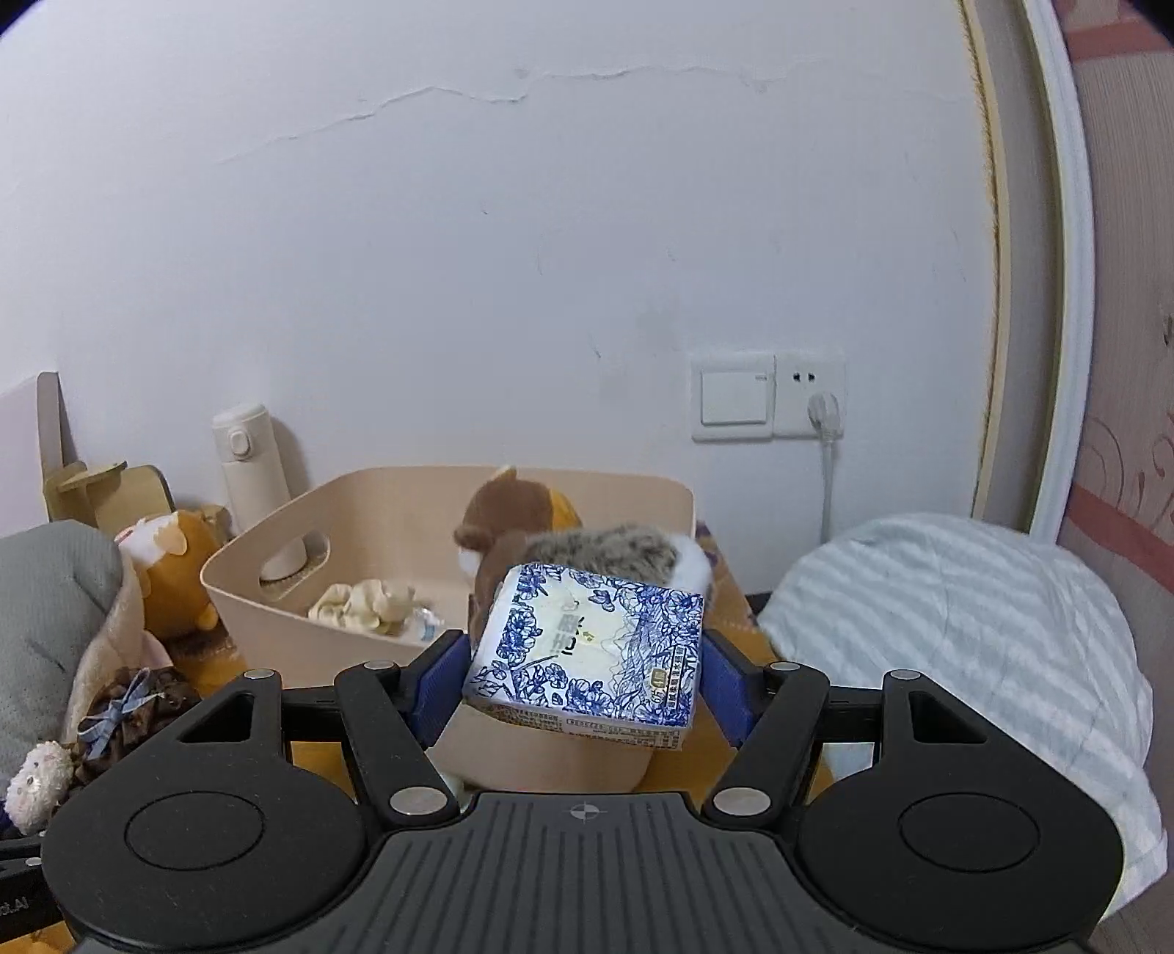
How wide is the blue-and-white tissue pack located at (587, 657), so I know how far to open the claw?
5.4 centimetres
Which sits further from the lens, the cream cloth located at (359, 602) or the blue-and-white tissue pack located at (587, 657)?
the cream cloth
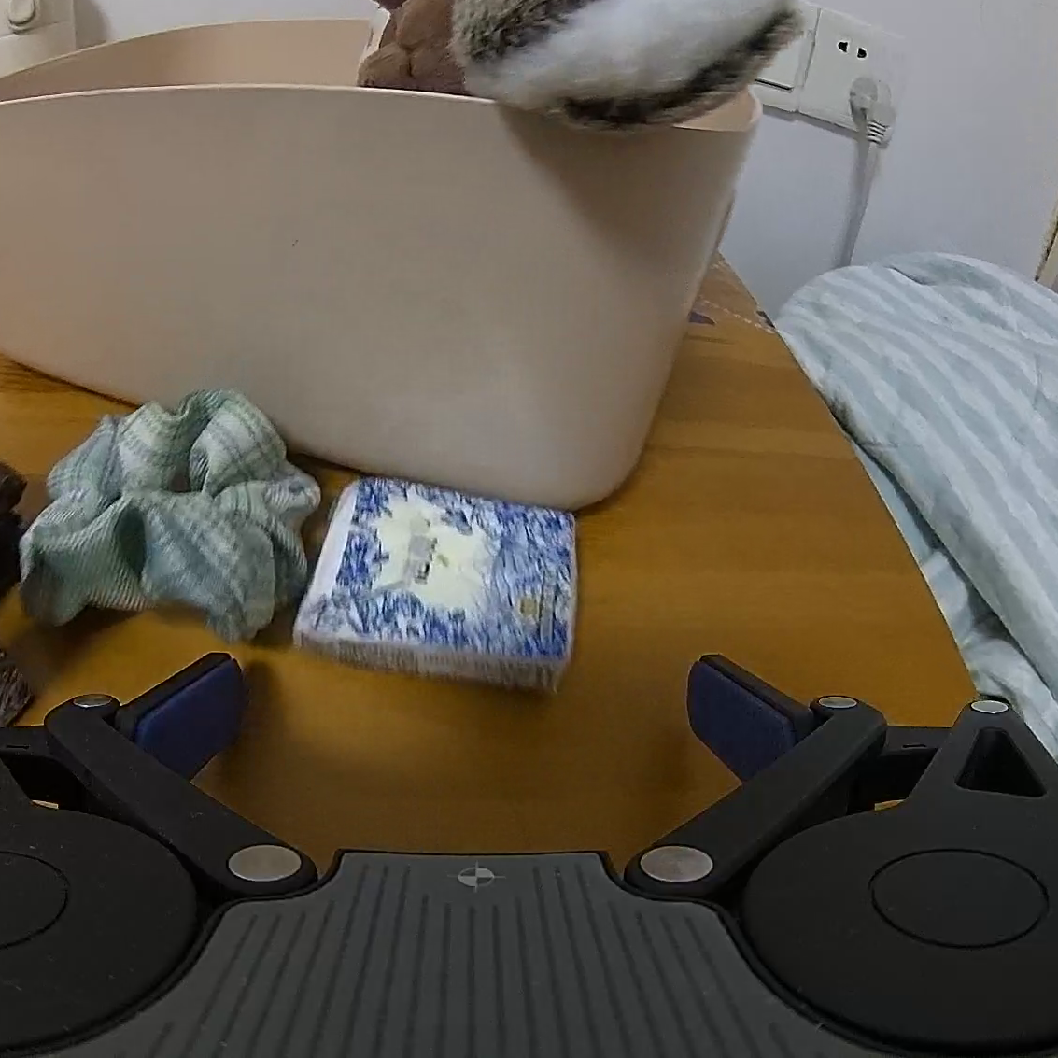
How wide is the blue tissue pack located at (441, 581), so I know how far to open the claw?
6.5 centimetres
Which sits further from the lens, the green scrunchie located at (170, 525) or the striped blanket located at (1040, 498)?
the striped blanket
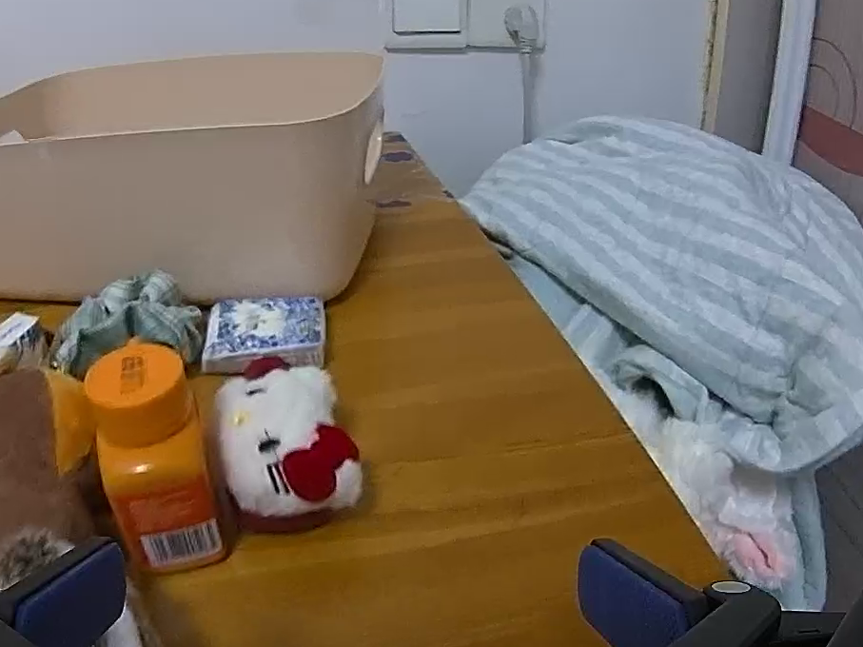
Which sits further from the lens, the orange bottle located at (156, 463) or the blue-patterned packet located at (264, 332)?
the blue-patterned packet
